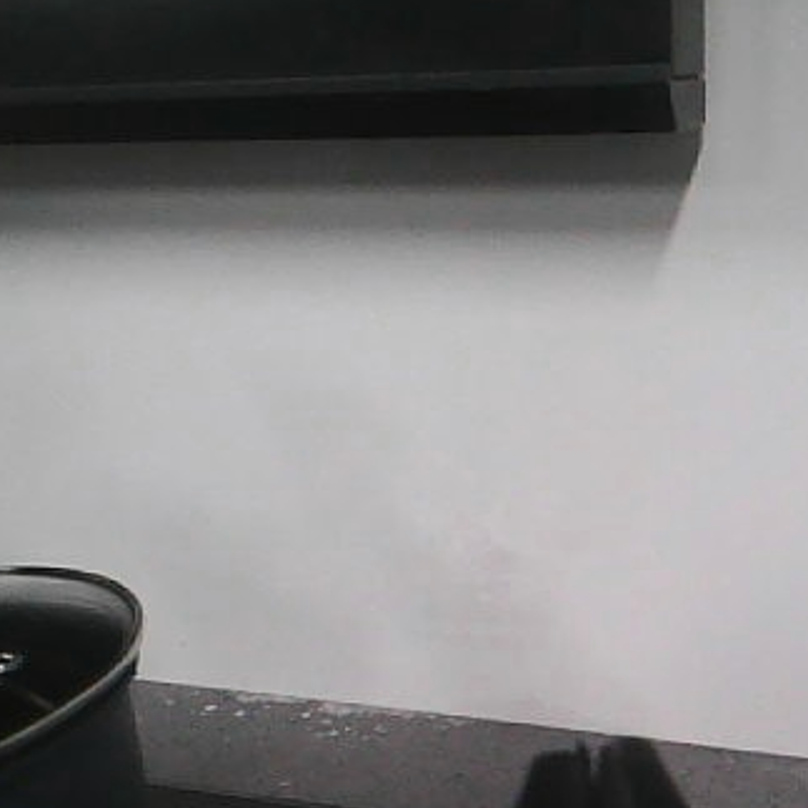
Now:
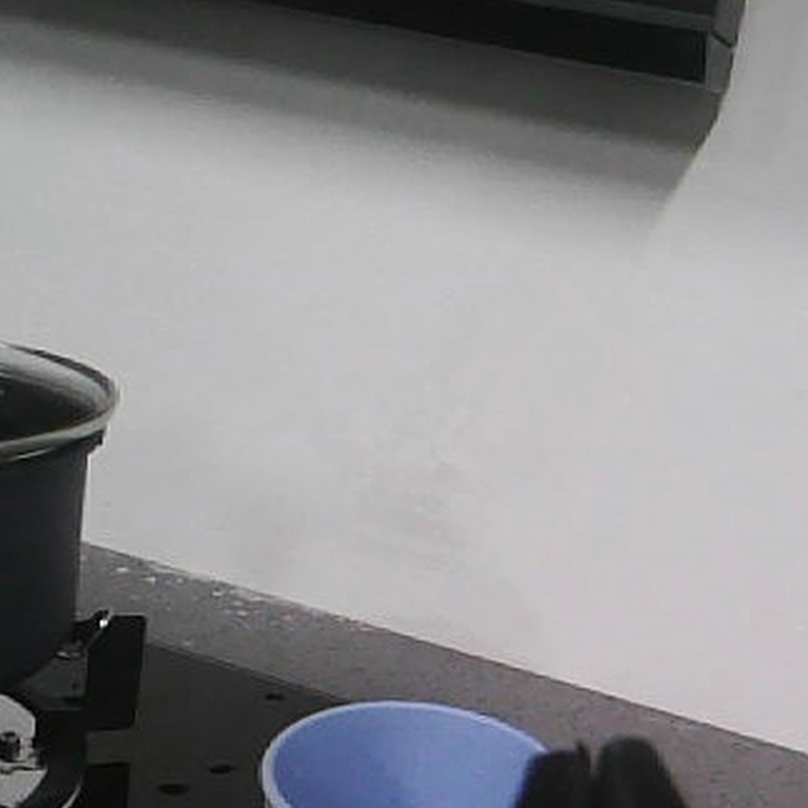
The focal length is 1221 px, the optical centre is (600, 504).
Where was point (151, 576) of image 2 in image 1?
[240, 709]
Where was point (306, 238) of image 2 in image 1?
[310, 352]
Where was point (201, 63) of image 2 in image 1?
[165, 198]
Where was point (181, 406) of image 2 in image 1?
[228, 538]
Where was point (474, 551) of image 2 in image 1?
[548, 629]
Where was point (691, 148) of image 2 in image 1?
[681, 183]
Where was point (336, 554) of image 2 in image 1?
[413, 654]
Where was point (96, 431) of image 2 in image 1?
[129, 664]
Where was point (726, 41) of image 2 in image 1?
[691, 75]
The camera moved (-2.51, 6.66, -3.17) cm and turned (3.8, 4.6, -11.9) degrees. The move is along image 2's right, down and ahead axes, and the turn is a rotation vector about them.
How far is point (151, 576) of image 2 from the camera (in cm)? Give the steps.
Same point in image 1: (240, 709)
Lens distortion: small
With the camera's turn undone = (240, 709) rotated by (-3.8, -4.6, 11.9) degrees = (81, 707)
Disparity in y = 707 - 576 = 131 px
Pixels from centre = 707 - 504 = 203 px
Depth = (focal length * move down - pixels from centre * move ahead) / disparity = (1221 * 6.66 - 203 * (-3.17)) / 131 = (8131.86 - (-643.51)) / 131 = 8775.37 / 131 = 67.0 cm
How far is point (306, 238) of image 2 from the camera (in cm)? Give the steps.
Same point in image 1: (310, 352)
Lens distortion: small
With the camera's turn undone = (310, 352) rotated by (-3.8, -4.6, 11.9) degrees = (238, 363)
Disparity in y = 363 - 238 = 125 px
Pixels from centre = 363 - 504 = -141 px
Depth = (focal length * move down - pixels from centre * move ahead) / disparity = (1221 * 6.66 - (-141) * (-3.17)) / 125 = (8131.86 - 446.97) / 125 = 7684.89 / 125 = 61.5 cm
